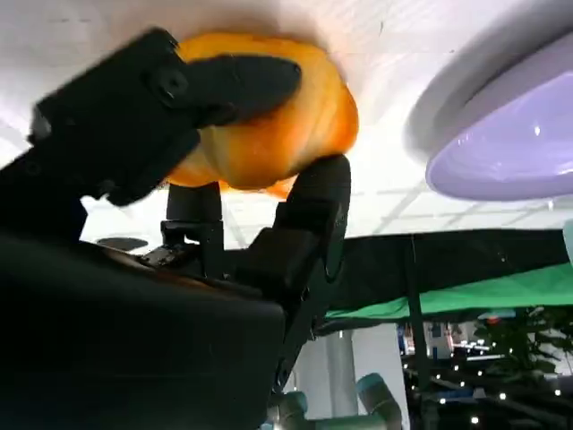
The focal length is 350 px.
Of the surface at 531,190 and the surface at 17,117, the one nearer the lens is the surface at 17,117.
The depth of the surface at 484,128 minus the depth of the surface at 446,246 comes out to -23 in.
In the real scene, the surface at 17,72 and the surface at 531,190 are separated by 13 in, point to point.
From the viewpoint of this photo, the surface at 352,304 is 30 in away.
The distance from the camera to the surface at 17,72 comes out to 6 in.
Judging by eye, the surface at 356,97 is 7 in from the camera.
